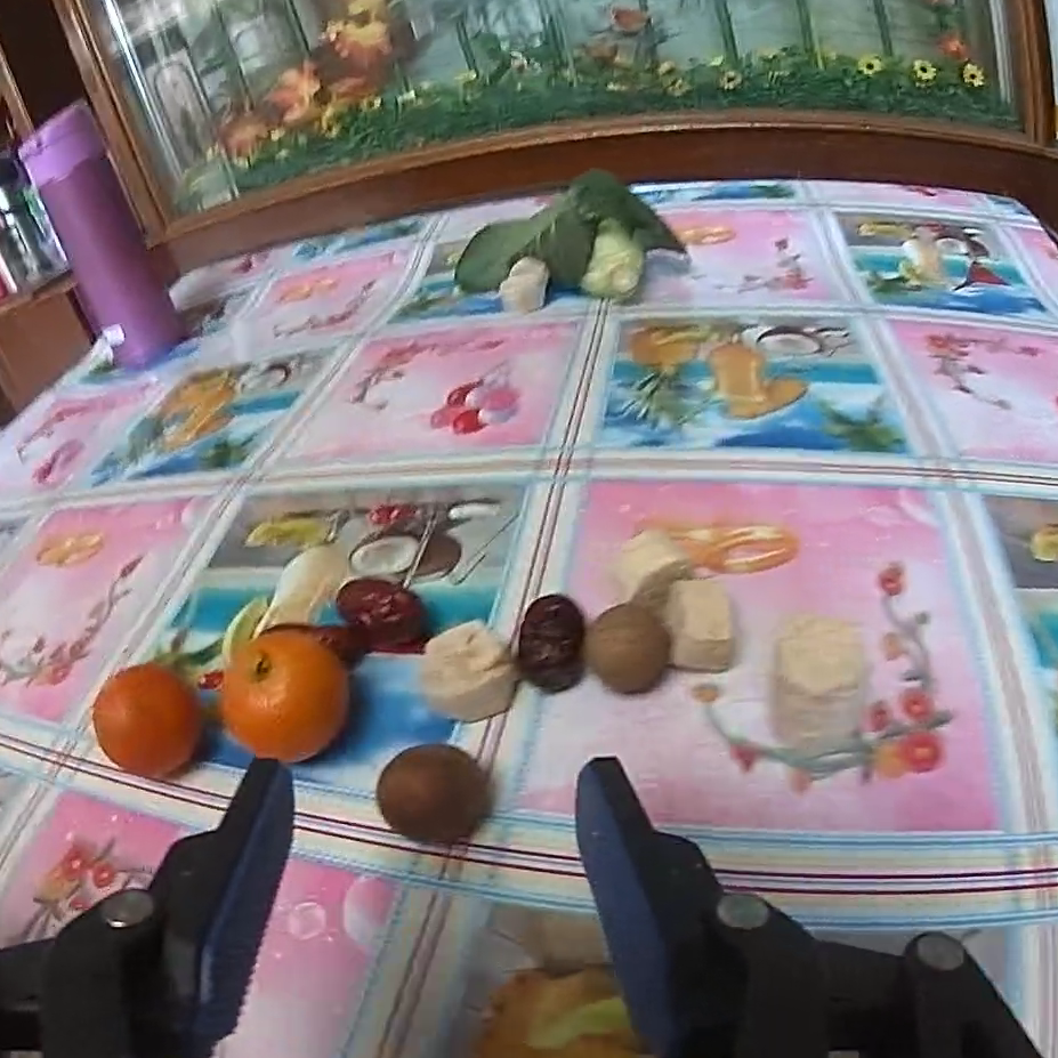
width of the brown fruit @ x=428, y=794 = 1 in
